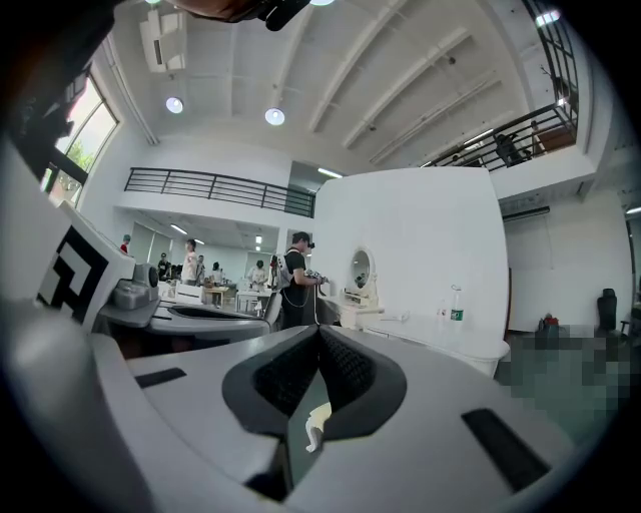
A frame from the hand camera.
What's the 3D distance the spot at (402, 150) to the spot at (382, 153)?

approx 73 centimetres

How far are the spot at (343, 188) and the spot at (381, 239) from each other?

roughly 176 centimetres

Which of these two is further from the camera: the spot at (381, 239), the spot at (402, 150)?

The spot at (402, 150) is further.

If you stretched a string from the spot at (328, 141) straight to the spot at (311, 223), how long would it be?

Somewhere around 320 centimetres.

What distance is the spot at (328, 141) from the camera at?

About 477 centimetres.

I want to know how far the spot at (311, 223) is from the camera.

The spot at (311, 223) sits about 454 centimetres away.

